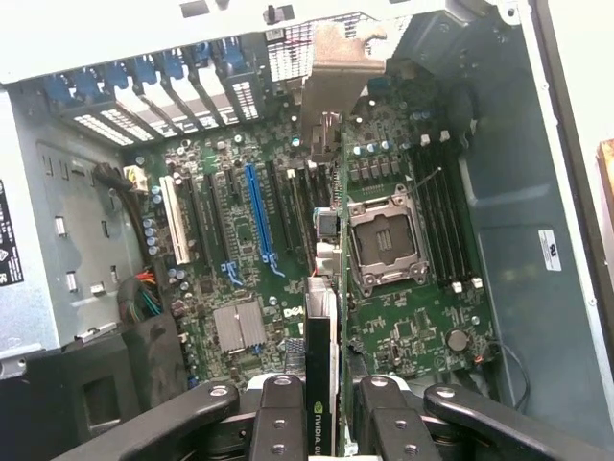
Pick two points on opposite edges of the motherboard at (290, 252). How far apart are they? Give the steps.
Real size ≈ 31.2 cm
Edge pixels: (158, 280), (468, 215)
Size in pixels = √((468 − 158)² + (280 − 215)²) = 317 px
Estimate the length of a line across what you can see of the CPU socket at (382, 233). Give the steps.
Real size ≈ 8.5 cm
Edge pixels: (374, 198), (393, 282)
Size in pixels = √((393 − 374)² + (282 − 198)²) = 86 px
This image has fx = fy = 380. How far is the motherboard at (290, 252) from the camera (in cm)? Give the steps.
Depth = focal length × real size ÷ size in pixels = 380 × 31.2 ÷ 317 = 37.4 cm
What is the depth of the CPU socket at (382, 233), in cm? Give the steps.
Depth = focal length × real size ÷ size in pixels = 380 × 8.5 ÷ 86 = 37.6 cm
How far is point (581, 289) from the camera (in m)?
0.246
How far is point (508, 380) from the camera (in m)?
0.368
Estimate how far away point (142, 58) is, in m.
0.251
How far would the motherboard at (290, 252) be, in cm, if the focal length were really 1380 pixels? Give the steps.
Depth = focal length × real size ÷ size in pixels = 1380 × 31.2 ÷ 317 = 135.8 cm
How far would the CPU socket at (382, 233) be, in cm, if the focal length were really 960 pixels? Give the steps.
Depth = focal length × real size ÷ size in pixels = 960 × 8.5 ÷ 86 = 94.9 cm
